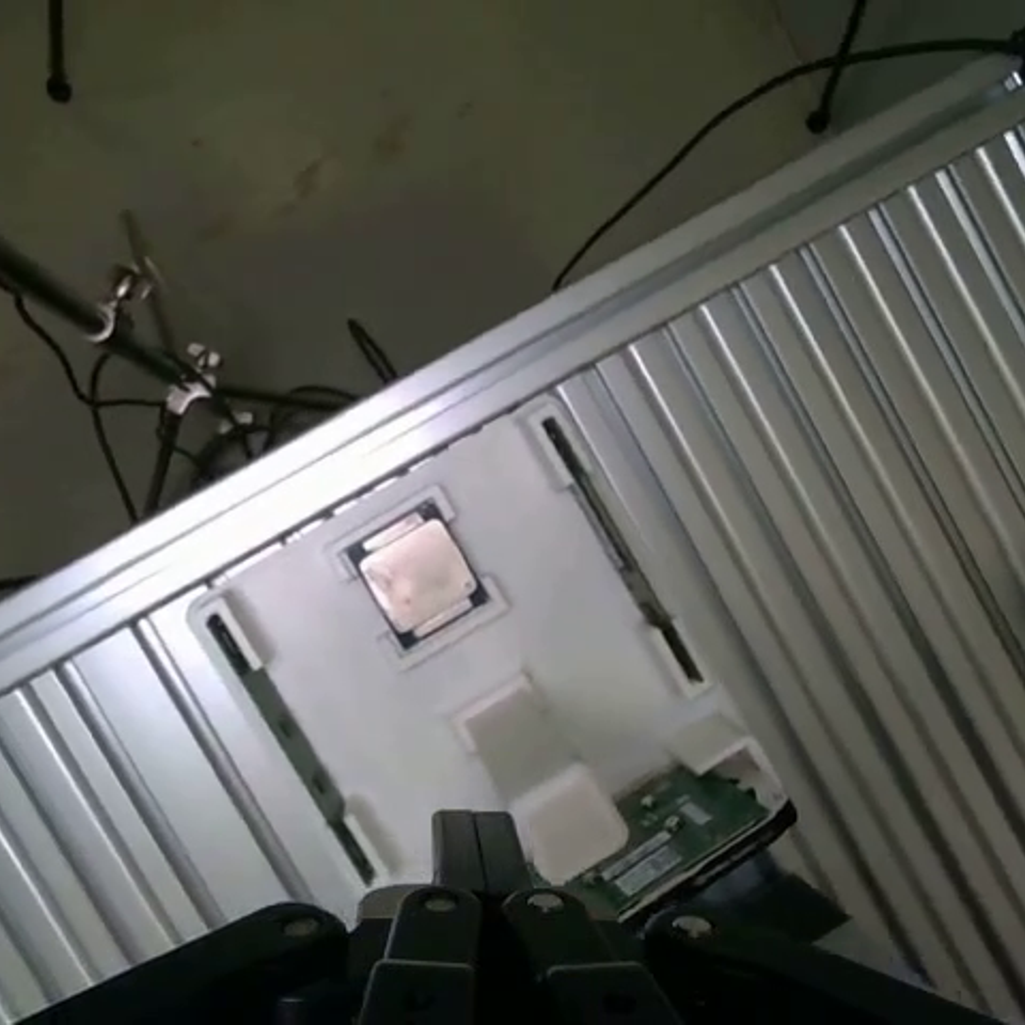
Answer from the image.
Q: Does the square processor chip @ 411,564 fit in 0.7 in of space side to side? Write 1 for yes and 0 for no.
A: 0
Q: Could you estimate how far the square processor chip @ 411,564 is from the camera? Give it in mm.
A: 371 mm
